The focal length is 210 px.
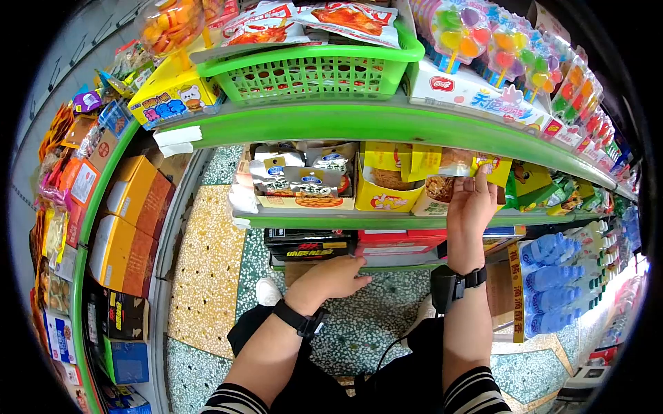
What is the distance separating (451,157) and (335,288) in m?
0.27

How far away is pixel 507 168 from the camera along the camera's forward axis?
0.25 m

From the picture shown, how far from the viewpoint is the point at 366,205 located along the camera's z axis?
405 mm

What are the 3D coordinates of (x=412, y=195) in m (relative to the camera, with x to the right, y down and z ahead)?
(0.140, -0.021, 0.346)

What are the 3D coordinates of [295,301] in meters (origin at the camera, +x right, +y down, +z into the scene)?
(-0.051, 0.137, 0.283)

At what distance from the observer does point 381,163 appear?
1.125 feet

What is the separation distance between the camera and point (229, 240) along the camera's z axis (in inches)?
34.90

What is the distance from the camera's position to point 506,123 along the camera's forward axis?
168 mm

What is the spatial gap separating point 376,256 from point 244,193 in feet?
1.59

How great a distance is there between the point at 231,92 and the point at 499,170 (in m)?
0.39

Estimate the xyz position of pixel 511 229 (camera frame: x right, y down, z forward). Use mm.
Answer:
(519, 65, 443)

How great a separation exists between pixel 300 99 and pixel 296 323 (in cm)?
28.5

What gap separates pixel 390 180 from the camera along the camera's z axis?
36.5cm

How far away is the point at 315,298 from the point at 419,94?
28.9 cm

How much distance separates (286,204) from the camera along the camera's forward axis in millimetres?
414

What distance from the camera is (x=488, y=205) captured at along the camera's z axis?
0.842 ft

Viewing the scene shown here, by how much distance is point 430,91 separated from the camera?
0.16m
